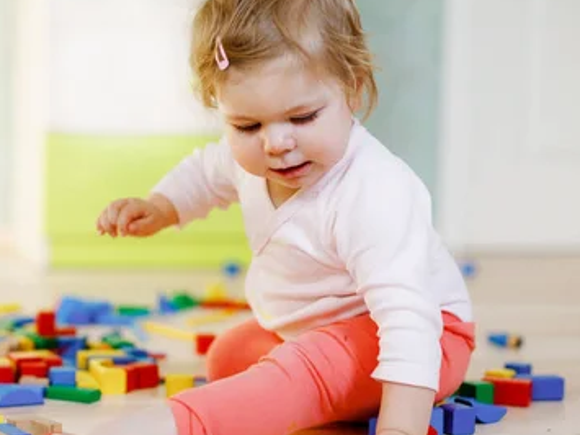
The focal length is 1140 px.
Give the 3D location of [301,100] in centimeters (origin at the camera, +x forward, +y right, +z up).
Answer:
(110, 1, 11)

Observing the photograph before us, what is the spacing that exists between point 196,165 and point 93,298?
809 millimetres

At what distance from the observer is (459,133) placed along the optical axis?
10.4ft

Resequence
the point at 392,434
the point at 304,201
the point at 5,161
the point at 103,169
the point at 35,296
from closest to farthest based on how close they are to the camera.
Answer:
the point at 392,434 → the point at 304,201 → the point at 35,296 → the point at 103,169 → the point at 5,161

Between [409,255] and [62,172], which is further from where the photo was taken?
[62,172]

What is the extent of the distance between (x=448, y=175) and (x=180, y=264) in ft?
2.90

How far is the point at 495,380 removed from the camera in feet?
4.61

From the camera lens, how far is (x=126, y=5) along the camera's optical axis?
2.56 metres

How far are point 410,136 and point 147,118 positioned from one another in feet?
3.13

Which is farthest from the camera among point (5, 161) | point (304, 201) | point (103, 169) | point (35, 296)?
point (5, 161)

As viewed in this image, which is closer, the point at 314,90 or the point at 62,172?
the point at 314,90

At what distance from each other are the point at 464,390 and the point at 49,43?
4.88ft

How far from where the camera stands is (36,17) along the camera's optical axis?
2.64m

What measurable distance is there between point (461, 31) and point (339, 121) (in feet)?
6.87

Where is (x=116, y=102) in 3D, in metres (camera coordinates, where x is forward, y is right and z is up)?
(2.57, -0.39, 0.26)

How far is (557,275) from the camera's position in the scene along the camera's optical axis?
277 centimetres

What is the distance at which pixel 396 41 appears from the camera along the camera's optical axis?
325cm

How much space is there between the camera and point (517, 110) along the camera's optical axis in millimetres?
3206

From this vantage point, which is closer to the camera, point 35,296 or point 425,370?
point 425,370

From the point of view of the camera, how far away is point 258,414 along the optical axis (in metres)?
1.07

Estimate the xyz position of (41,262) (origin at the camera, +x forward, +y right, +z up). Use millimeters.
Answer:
(2598, -570, -103)

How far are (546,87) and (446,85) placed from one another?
28 cm

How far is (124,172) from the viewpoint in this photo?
101 inches
